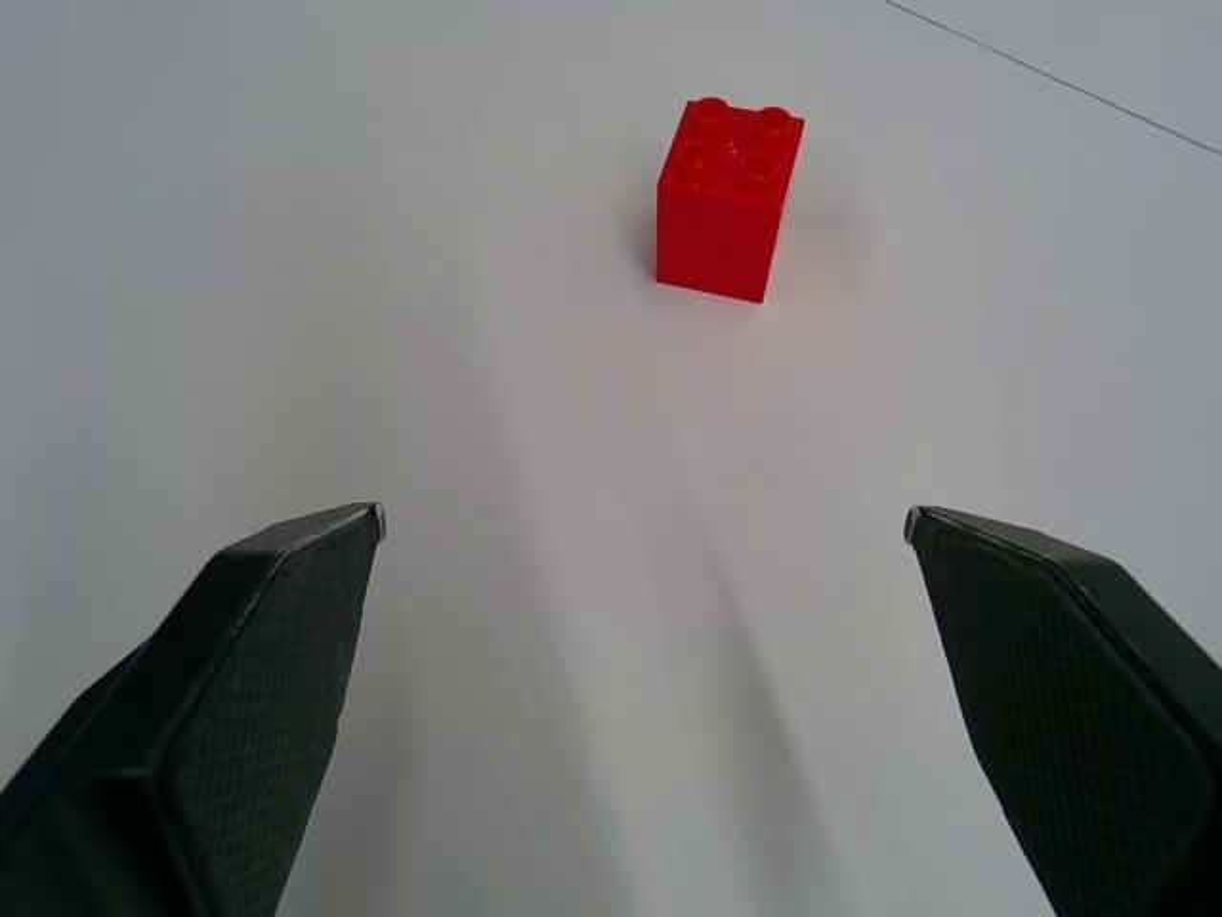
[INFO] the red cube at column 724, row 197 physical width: 3.1 cm
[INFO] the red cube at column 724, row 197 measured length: 4.8 cm
